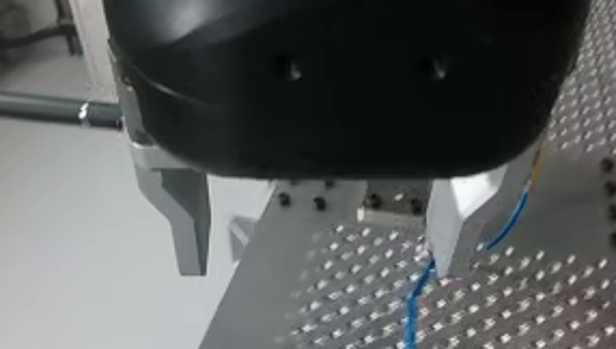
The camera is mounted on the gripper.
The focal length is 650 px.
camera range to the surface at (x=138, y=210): 165.6 cm.
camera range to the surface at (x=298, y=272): 45.7 cm.
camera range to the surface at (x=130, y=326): 136.0 cm.
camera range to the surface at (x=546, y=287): 43.7 cm.
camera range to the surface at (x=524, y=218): 49.4 cm.
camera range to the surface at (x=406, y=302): 43.2 cm.
